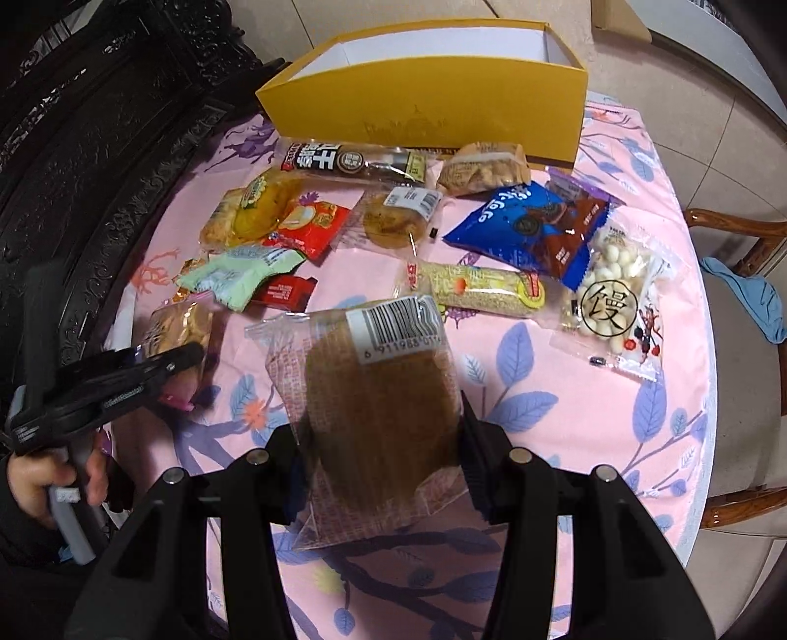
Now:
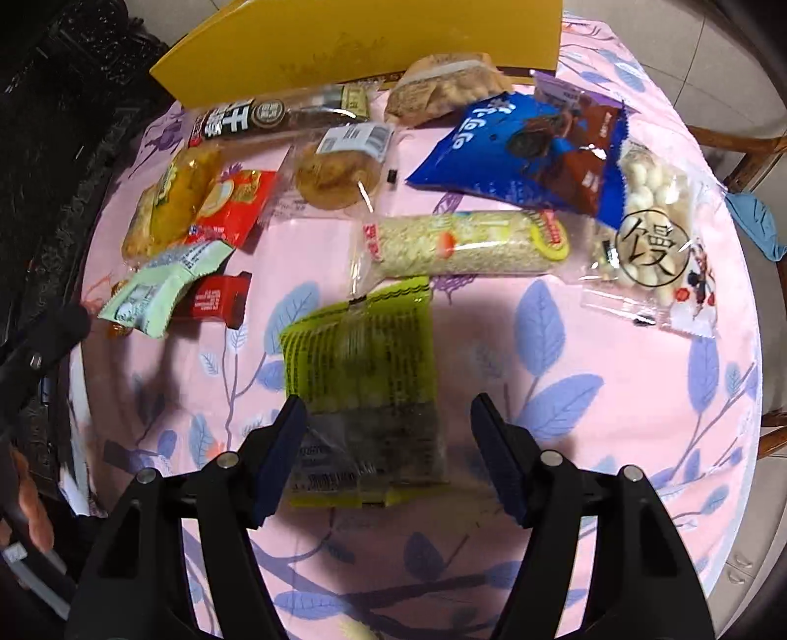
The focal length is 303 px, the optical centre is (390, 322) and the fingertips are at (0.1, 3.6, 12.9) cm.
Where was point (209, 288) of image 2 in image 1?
[282, 283]
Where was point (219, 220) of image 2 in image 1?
[300, 235]
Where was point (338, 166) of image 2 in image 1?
[397, 218]
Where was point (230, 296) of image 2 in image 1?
[298, 293]
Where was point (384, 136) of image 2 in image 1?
[433, 202]
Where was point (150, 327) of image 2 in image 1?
[232, 302]
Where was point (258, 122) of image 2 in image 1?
[341, 167]
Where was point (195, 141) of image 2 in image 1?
[286, 166]
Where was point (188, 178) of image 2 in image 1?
[274, 194]
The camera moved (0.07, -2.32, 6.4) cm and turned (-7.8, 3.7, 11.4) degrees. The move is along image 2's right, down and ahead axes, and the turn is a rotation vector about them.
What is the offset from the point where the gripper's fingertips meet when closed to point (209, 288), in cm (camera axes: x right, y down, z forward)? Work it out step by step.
In image 1: (282, 283)
Lens distortion: too large to triangulate
Estimated depth ≈ 16.6 cm
Right of the camera ≈ -11.5 cm
Down from the camera ≈ -2.2 cm
Offset = (right, down, depth) - fingertips = (-11.5, -2.2, 16.6) - (0.1, 3.6, 12.9) = (-11.6, -5.8, 3.7) cm
Between the fingers? no
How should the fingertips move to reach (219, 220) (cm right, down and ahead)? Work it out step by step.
In image 1: (300, 235)
Lens distortion: too large to triangulate
Estimated depth ≈ 16.4 cm
Right of the camera ≈ -11.0 cm
Down from the camera ≈ -6.5 cm
Offset = (right, down, depth) - fingertips = (-11.0, -6.5, 16.4) - (0.1, 3.6, 12.9) = (-11.1, -10.1, 3.5) cm
Between the fingers? no
